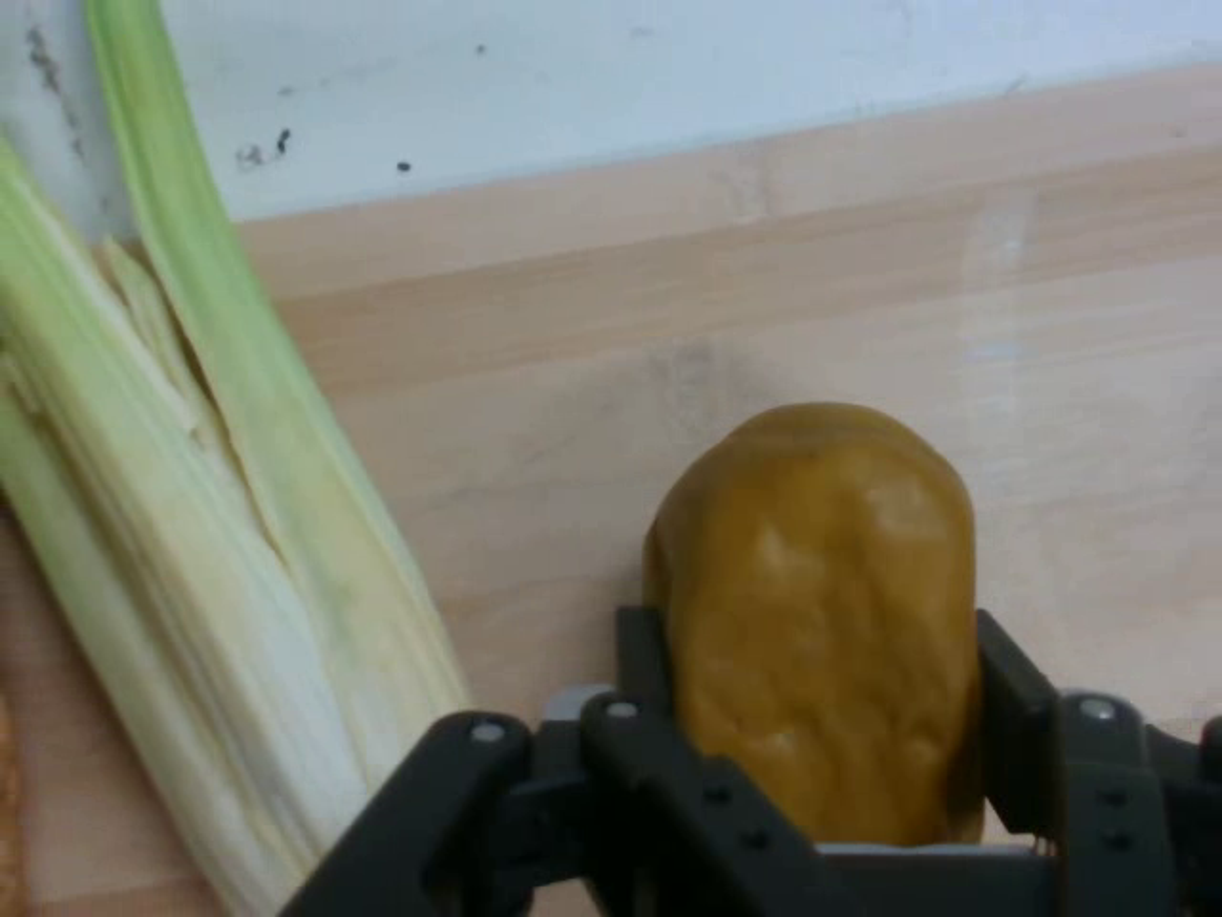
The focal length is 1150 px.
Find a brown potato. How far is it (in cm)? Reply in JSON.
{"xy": [821, 595], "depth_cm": 15.1}
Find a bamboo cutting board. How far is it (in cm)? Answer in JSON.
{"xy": [573, 325], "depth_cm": 25.5}
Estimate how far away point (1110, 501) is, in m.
0.24
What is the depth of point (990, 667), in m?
0.15
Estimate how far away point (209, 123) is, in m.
0.27
